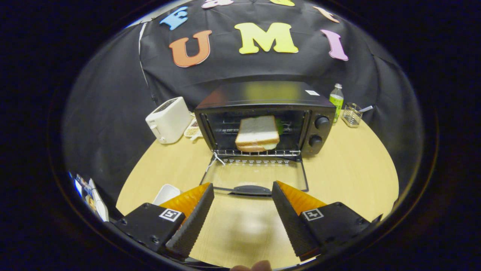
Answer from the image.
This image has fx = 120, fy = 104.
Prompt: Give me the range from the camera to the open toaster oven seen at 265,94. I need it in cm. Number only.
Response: 27.2

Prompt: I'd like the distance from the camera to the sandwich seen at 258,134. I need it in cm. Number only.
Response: 28.3

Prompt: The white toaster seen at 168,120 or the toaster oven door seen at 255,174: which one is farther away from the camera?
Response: white toaster

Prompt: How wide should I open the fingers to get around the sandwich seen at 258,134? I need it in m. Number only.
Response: 0.101

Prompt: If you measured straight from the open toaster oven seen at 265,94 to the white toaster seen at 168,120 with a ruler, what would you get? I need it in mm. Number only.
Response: 373

